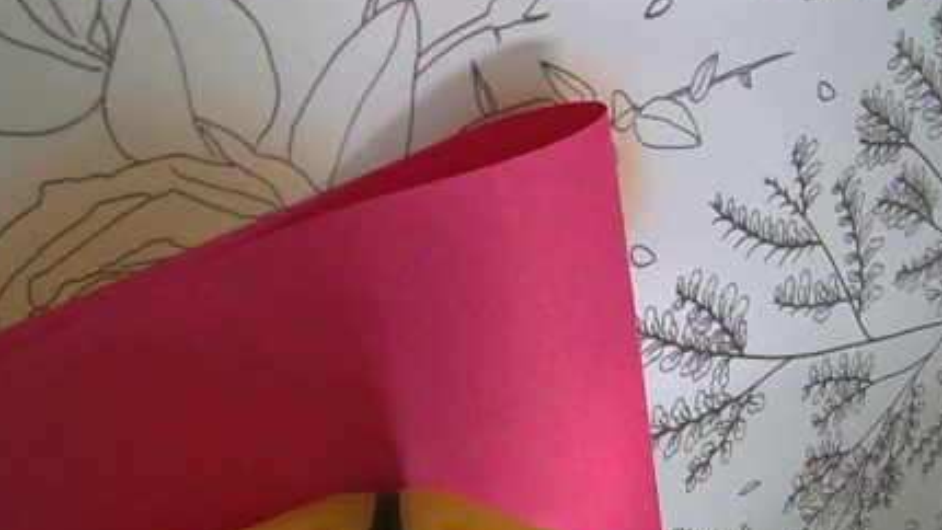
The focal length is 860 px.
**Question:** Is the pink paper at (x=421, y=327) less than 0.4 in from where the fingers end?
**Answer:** nope

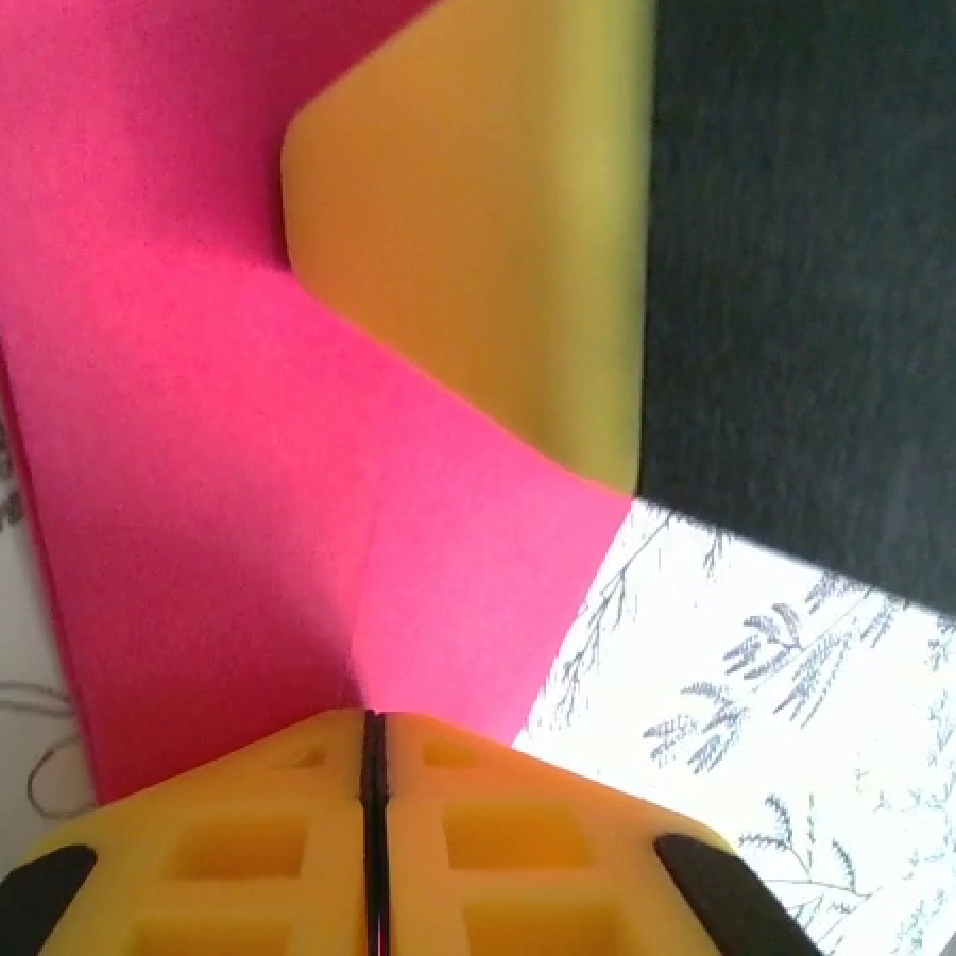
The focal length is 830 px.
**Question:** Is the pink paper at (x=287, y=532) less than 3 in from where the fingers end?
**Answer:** yep

